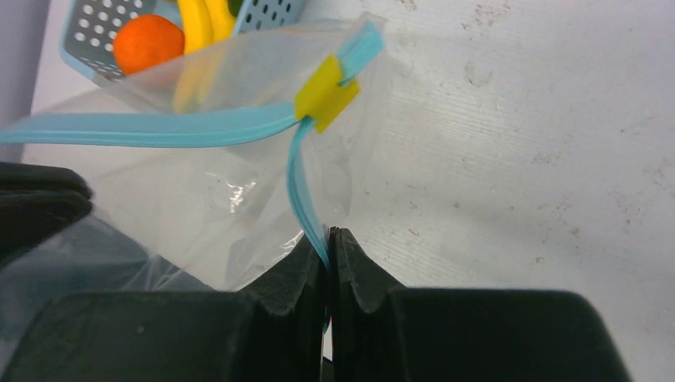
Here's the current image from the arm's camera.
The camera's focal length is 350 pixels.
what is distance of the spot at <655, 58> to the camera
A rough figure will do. 0.25 m
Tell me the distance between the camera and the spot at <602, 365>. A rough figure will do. 0.03 m
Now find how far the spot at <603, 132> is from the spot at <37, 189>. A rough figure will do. 0.34 m
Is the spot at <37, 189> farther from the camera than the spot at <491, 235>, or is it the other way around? The spot at <491, 235>
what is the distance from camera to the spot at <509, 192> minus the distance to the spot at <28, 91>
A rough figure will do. -0.24 m
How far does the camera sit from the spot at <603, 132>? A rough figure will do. 0.26 m
